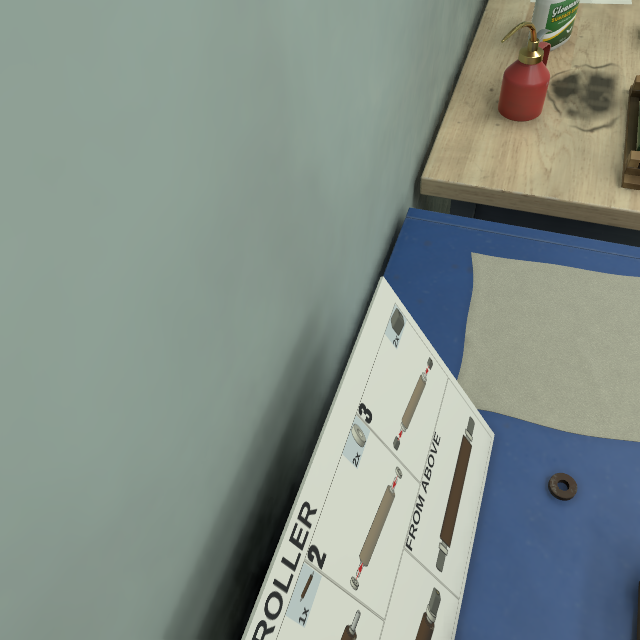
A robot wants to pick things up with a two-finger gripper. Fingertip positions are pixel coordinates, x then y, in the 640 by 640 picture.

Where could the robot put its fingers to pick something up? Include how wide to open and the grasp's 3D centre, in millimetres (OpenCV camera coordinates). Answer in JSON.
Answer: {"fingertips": [[522, 40], [554, 51]], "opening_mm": 62, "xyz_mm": [365, -458, 996]}

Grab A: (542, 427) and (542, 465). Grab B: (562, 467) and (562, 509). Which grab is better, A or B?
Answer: B

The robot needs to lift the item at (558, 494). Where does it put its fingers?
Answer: [[539, 474], [584, 502]]

